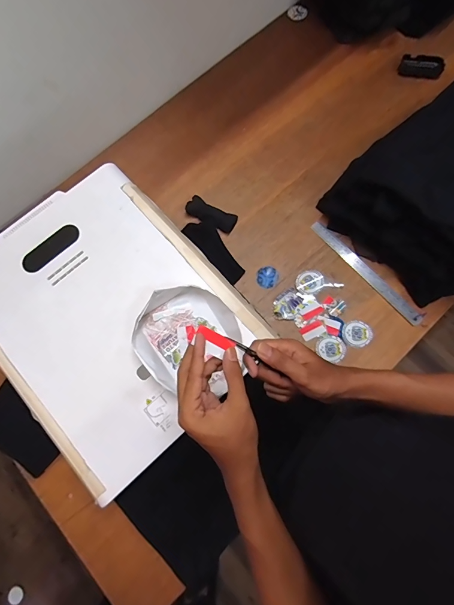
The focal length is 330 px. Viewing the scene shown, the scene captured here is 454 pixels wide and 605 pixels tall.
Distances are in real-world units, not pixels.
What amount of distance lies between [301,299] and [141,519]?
540 mm

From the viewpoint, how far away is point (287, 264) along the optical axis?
31.67 inches

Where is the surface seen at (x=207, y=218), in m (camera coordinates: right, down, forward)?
(-0.048, -0.206, 0.823)

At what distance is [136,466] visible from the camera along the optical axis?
53.9 centimetres

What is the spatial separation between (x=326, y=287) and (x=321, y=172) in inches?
11.87

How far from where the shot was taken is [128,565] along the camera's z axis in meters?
0.652

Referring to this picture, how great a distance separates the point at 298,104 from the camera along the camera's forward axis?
884 mm

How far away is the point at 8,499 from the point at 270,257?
5.344ft

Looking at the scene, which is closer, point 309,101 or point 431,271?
point 431,271

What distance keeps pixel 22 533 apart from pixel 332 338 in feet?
5.220

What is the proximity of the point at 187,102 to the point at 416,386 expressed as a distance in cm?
89.3

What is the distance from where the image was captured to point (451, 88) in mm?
762

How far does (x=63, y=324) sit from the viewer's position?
0.605 m

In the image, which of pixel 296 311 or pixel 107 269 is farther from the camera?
pixel 296 311

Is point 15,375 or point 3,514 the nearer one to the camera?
point 15,375

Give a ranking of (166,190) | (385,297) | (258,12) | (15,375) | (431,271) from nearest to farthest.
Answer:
(15,375)
(431,271)
(385,297)
(166,190)
(258,12)

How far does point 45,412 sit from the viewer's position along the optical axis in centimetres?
57.1

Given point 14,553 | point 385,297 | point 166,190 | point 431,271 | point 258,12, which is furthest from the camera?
point 14,553

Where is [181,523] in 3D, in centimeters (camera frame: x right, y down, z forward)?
(-8.2, 40.2, 60.8)

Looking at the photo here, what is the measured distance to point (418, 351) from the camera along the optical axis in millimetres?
1470

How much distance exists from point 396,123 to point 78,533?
1251 millimetres

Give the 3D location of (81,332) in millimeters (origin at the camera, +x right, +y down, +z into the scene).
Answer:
(-262, 54, 600)

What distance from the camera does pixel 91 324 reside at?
60.7 cm
